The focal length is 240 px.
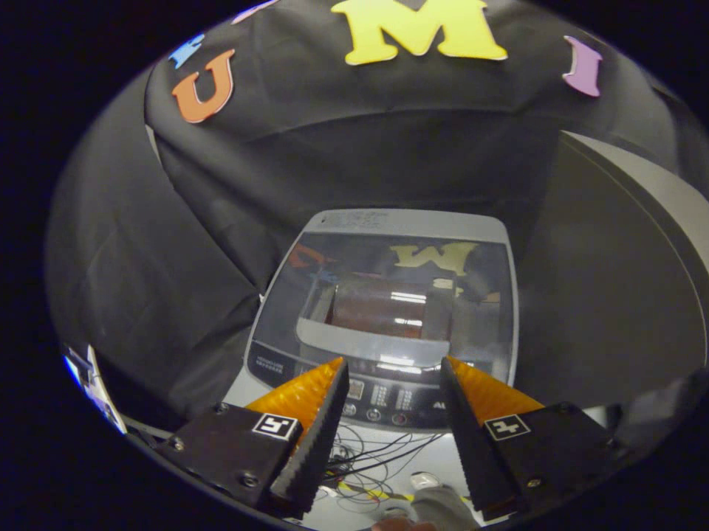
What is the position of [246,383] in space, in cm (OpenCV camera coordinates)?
(-61.0, 69.2, 100.9)

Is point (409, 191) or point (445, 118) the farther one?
point (409, 191)

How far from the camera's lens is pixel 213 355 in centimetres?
98.4

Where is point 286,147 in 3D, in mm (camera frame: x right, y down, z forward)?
(-208, -375, 574)

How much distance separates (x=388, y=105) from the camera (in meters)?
0.419

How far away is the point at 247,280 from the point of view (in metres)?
1.049

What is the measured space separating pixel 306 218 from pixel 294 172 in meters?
0.201

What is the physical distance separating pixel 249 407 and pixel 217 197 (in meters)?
0.893

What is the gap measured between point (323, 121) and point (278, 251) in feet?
2.150

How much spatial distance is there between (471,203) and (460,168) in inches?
5.34

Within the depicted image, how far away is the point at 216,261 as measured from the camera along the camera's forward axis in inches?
34.33

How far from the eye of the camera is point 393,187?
2.036ft

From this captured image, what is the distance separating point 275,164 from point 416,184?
423mm

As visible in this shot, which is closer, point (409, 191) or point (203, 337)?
point (409, 191)

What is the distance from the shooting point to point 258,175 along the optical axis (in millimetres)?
675

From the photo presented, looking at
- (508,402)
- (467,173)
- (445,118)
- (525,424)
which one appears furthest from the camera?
(467,173)

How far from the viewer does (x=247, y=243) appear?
92.9 cm

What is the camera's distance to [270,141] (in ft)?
1.834

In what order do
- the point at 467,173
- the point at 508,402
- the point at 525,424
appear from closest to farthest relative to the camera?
the point at 525,424 → the point at 508,402 → the point at 467,173

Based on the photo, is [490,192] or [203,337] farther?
[203,337]

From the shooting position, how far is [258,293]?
1.137 metres

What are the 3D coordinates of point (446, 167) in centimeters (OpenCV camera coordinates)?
(22.1, -29.0, 52.1)

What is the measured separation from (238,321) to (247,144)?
939 millimetres
